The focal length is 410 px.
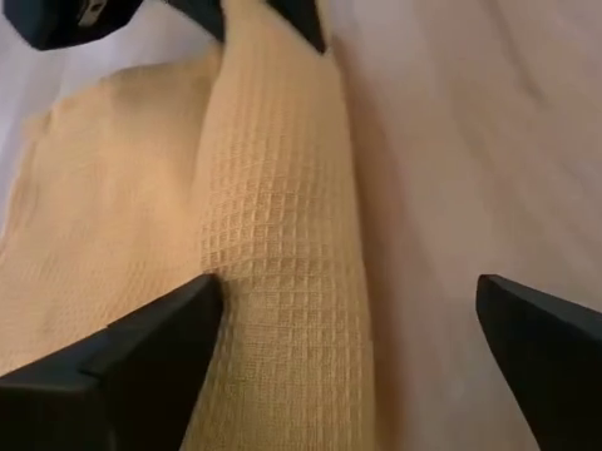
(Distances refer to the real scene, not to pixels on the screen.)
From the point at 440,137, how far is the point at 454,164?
1.4 centimetres

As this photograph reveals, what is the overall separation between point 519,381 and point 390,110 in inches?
4.48

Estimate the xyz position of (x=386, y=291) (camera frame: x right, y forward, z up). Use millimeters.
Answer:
(28, 133, -22)

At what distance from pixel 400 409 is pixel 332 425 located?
0.98 inches

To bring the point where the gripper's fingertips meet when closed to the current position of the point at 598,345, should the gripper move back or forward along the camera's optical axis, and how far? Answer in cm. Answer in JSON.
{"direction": "back", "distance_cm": 4.3}

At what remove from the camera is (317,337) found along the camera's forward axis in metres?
0.108

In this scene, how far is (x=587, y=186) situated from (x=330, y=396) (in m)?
0.101

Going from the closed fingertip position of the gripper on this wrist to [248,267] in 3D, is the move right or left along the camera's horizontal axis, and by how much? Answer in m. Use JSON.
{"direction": "left", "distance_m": 0.027}

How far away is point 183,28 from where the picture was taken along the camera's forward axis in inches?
9.83

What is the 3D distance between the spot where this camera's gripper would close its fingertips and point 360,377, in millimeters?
20

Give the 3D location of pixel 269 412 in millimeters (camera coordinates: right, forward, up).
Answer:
(-8, 103, -48)

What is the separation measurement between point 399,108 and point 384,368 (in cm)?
10.2

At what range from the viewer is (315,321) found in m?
0.109

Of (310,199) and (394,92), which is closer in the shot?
(310,199)

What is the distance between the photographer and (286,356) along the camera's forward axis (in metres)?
0.106

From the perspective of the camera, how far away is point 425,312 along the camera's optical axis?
0.125 meters

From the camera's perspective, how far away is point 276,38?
0.147 meters

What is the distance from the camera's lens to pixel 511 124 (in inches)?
5.67

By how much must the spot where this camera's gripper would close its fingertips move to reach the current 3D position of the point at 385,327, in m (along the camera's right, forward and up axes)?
(0.014, 0.018, -0.012)

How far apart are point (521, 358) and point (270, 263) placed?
2.56 inches

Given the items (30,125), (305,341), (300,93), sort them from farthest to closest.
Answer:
(30,125), (300,93), (305,341)

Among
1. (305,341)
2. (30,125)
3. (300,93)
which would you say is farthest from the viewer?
(30,125)

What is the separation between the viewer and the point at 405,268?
5.28 inches

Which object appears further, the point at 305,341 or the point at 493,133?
the point at 493,133

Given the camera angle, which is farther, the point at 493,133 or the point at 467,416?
the point at 493,133

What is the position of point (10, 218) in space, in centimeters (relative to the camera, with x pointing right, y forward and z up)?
(-17.0, 24.0, 0.4)

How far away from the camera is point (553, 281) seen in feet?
0.378
